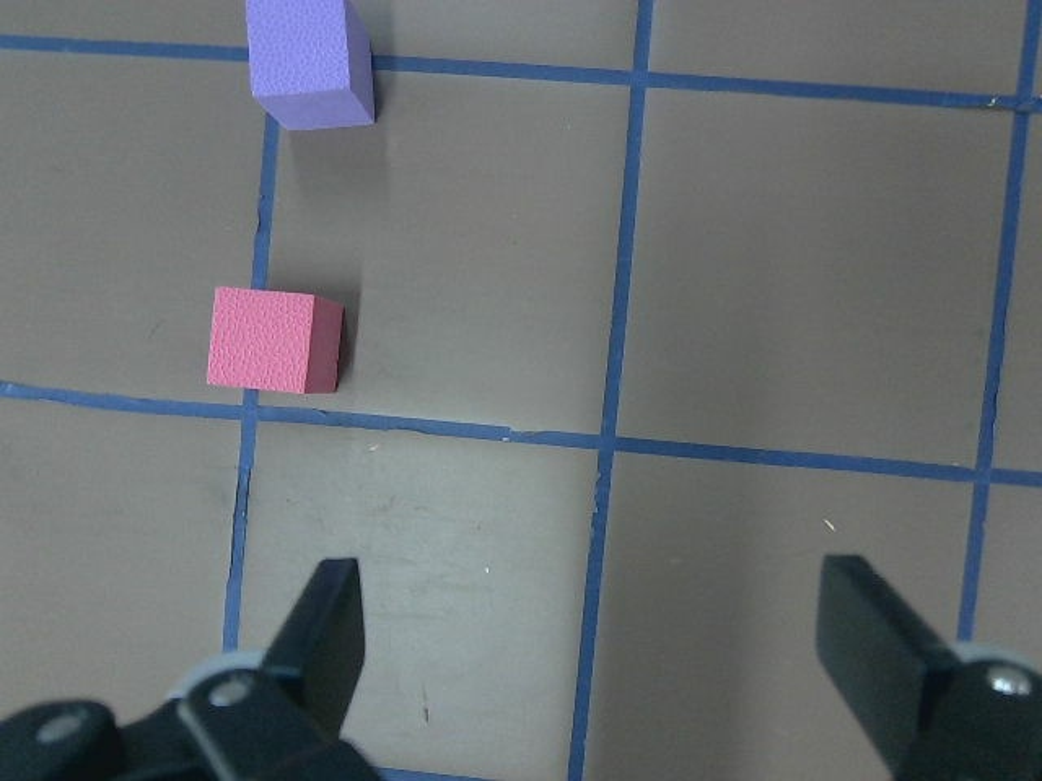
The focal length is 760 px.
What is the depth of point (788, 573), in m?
0.493
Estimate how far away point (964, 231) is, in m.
0.482
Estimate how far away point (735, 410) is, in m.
0.493
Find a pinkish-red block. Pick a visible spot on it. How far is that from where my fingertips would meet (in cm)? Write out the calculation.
Where the fingertips would meet: pixel (588, 572), depth ≈ 15.9 cm
Pinkish-red block: pixel (272, 340), depth ≈ 44.9 cm
Ahead = object depth - fingertip depth = 44.9 - 15.9 = 29.0 cm
Right of the fingertips ≈ -16.6 cm
Down from the fingertips ≈ -6.7 cm
Total distance = √(ahead² + right² + down²) = √(29.0² + (-16.6)² + (-6.7)²) = 34.1 cm
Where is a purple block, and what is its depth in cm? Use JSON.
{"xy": [310, 44], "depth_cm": 43.9}
